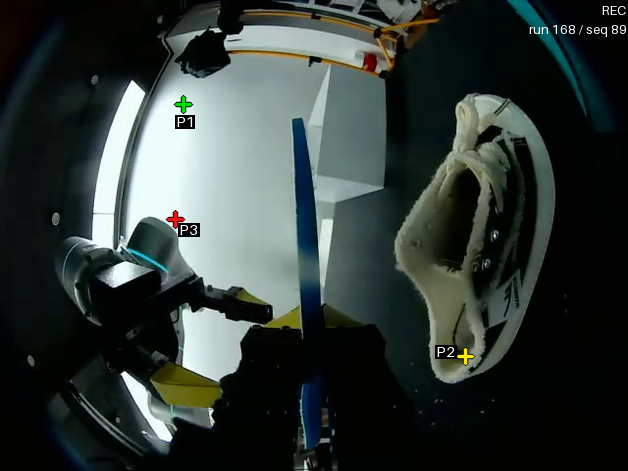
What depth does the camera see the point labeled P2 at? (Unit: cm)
13.4 cm
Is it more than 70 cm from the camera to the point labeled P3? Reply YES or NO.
YES
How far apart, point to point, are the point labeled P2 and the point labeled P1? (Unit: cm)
228.0 cm
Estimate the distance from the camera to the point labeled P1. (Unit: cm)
137.3 cm
